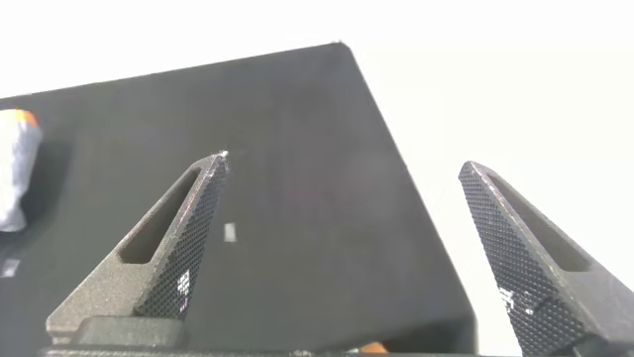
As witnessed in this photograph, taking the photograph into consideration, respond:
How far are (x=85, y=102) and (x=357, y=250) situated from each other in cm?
62.0

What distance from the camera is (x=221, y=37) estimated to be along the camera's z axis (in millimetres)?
677

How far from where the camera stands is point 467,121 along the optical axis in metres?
0.560

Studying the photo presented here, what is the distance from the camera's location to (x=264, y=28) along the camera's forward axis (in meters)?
0.680

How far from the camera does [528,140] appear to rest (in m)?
0.523

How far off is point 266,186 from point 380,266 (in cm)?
21.1

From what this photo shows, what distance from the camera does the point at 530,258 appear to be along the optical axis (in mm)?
86

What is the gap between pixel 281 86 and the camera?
2.133ft

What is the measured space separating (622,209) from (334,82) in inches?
19.63

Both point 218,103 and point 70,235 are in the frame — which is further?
point 218,103

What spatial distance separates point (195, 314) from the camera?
41.0 cm

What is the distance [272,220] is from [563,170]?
0.445 metres

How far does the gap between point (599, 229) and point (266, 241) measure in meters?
0.449

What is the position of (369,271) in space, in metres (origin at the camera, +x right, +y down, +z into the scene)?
(0.073, 0.119, 0.431)

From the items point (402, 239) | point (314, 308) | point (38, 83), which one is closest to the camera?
point (314, 308)

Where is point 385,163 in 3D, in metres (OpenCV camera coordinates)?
(0.117, -0.031, 0.528)

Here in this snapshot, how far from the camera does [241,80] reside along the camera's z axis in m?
0.669

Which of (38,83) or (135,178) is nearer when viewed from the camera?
(135,178)

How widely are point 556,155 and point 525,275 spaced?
527 millimetres

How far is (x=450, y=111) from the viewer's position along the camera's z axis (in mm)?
578

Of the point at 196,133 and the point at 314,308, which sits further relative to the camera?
the point at 196,133

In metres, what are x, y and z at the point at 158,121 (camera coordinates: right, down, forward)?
(-0.296, -0.114, 0.605)

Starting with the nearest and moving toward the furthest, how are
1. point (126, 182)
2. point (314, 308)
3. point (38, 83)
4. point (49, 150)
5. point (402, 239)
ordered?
point (314, 308)
point (402, 239)
point (126, 182)
point (49, 150)
point (38, 83)
